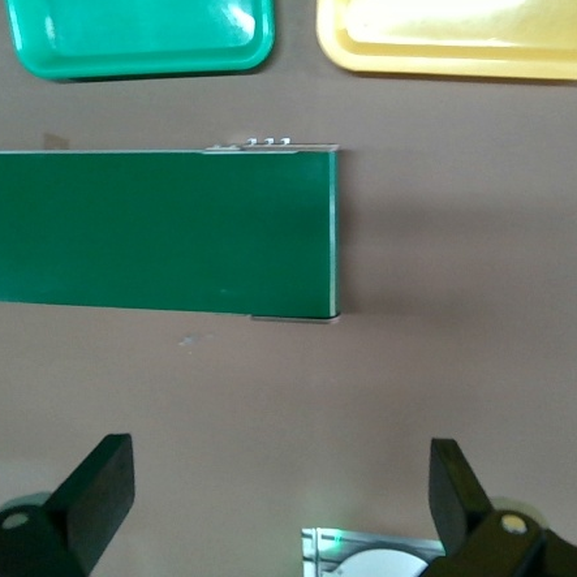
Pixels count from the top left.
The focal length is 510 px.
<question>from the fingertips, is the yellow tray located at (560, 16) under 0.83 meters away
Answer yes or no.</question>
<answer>Yes.</answer>
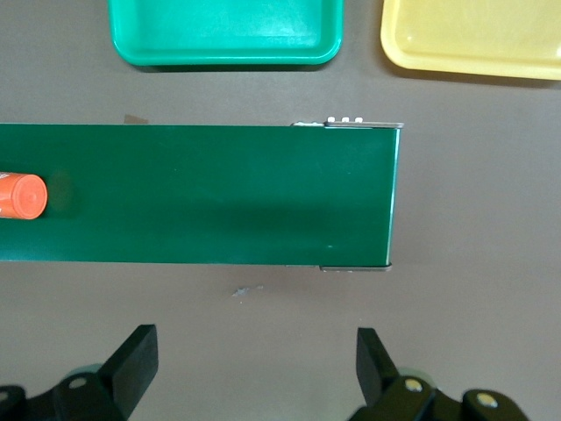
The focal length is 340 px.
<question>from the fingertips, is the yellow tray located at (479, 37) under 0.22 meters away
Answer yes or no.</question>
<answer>No.</answer>
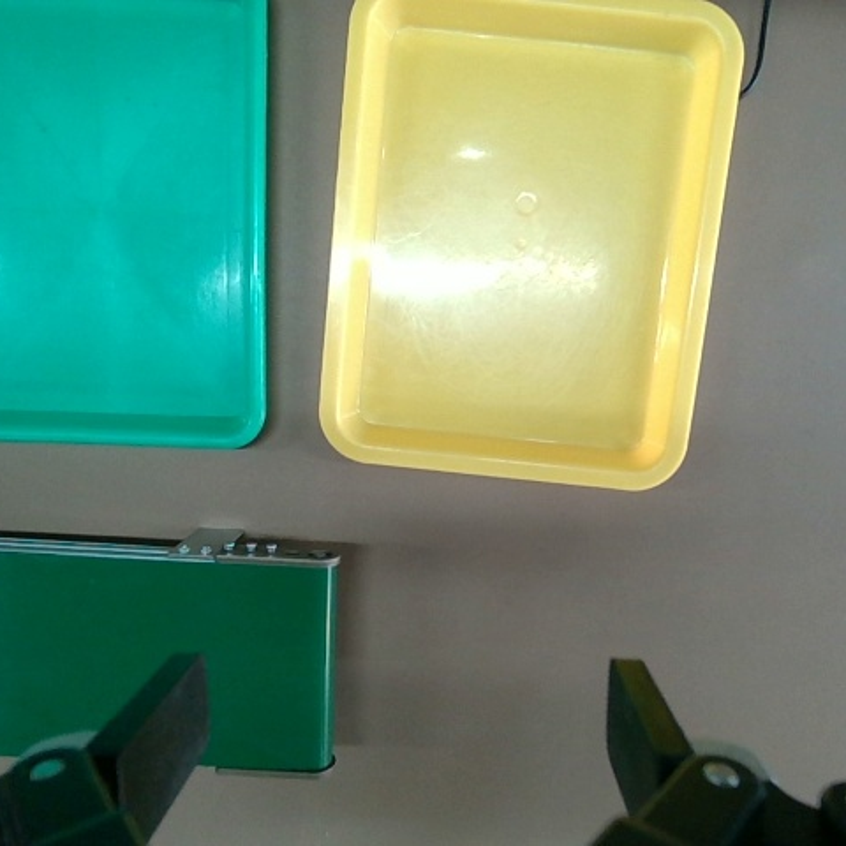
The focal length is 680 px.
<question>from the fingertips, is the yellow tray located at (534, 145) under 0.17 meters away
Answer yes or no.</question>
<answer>No.</answer>
